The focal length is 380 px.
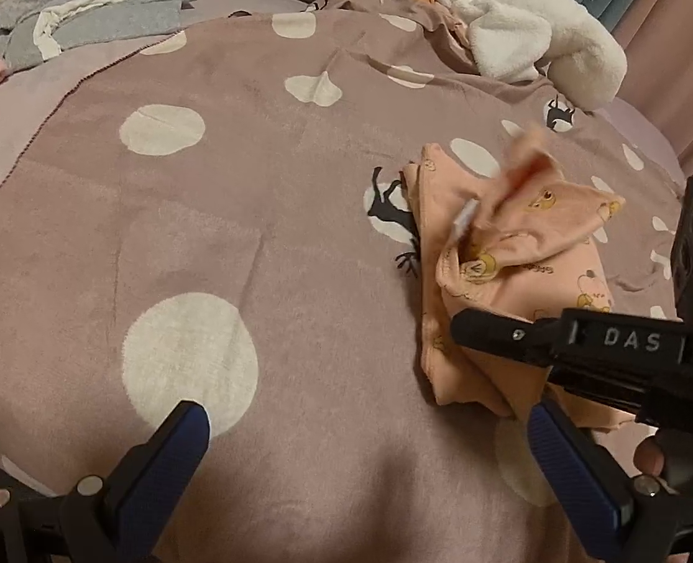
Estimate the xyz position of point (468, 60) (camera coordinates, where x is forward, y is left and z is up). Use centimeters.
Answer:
(55.6, -20.4, 38.5)

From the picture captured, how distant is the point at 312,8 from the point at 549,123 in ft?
1.495

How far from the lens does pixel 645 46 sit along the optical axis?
0.880 metres

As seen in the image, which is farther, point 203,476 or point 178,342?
point 178,342

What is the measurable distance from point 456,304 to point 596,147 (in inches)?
24.60

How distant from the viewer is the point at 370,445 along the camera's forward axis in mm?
163

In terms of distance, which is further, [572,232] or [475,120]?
[475,120]

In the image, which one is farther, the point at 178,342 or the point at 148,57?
the point at 148,57

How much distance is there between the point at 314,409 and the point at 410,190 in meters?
0.189

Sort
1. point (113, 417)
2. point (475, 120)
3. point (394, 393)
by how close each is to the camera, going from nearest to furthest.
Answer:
point (113, 417) → point (394, 393) → point (475, 120)

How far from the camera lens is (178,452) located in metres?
0.088

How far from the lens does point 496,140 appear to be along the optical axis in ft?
1.461

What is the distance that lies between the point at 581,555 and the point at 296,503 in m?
0.173

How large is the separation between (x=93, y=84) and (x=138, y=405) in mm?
286

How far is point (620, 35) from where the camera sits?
0.896 meters

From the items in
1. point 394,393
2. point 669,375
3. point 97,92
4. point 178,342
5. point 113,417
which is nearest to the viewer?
point 669,375

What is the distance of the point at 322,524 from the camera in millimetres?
136

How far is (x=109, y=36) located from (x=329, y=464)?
1.547ft

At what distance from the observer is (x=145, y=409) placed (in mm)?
138

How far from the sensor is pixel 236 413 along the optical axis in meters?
0.152

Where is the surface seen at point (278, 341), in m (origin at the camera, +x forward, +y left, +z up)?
(0.178, 0.033, -0.028)

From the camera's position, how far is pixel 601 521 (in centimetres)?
5.6

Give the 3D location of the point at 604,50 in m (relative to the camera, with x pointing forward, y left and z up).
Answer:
(0.472, -0.450, 0.425)
